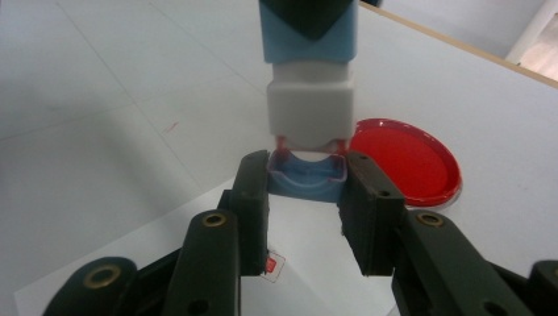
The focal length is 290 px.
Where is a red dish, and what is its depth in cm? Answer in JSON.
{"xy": [415, 161], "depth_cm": 18.3}
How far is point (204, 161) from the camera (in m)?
0.178
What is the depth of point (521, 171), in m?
0.207
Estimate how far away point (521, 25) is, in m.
1.263
